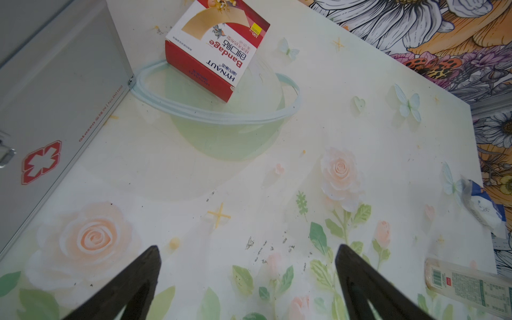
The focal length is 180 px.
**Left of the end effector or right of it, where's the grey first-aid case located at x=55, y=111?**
left

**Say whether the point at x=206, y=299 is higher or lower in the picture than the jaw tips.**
Lower

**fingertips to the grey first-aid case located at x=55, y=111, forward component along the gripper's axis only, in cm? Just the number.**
8.3

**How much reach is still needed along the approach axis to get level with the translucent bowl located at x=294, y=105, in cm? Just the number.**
27.6

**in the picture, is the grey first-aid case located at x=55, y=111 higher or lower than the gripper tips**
Higher

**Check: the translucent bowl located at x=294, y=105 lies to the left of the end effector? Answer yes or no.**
No

